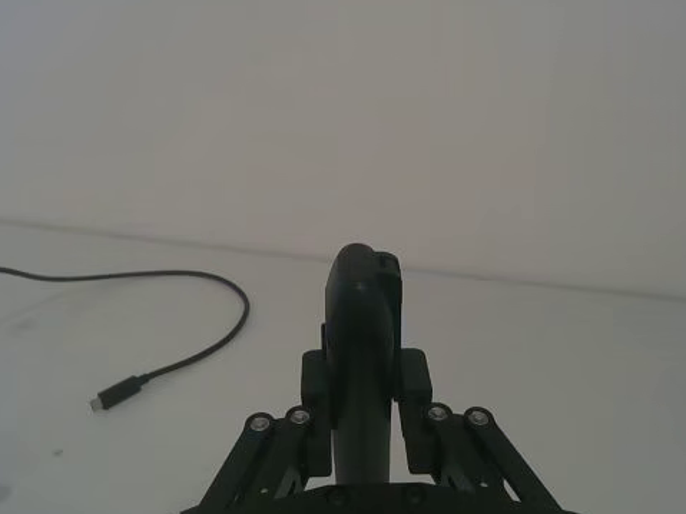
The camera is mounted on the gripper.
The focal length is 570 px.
1. Compute the depth of the point at column 98, row 466 in camera coordinates.
(A) 12.0 in (B) 6.1 in (C) 3.1 in (D) 23.7 in
(A)
2. Depth reading at the point at column 32, row 464?
(A) 12.1 in (B) 6.1 in
(A)
3. I'd like to know the distance between the point at column 45, row 377 and the point at column 32, row 464.
(A) 3.1 in (B) 6.3 in (C) 12.9 in
(A)
